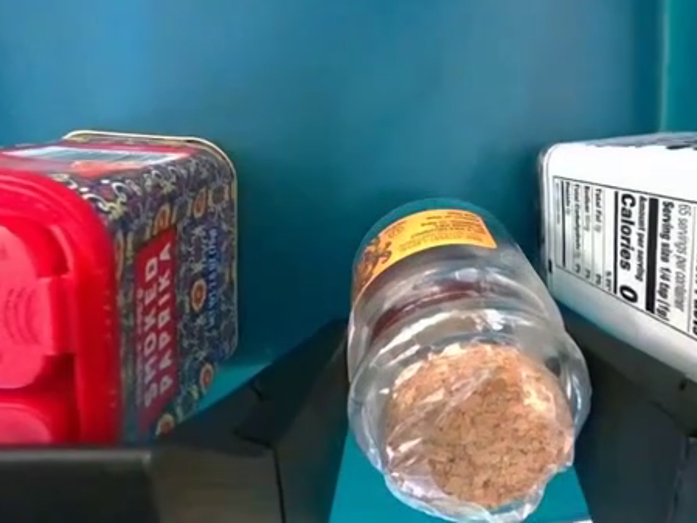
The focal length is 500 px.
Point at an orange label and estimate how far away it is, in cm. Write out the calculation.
Pixel: (438, 227)
Edge pixels: (357, 265), (482, 220)
Size in pixels = √((482 − 357)² + (265 − 220)²) = 133 px
Actual size ≈ 2.9 cm
Distance = focal length × actual size / size in pixels = 500 × 2.9 / 133 = 10.9 cm
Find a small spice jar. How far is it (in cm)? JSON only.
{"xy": [466, 362], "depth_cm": 7.0}
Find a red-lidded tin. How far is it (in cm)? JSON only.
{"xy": [69, 235], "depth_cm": 5.9}
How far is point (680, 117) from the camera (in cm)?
13.7
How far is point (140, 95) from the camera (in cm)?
13.0
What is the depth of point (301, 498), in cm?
6.9
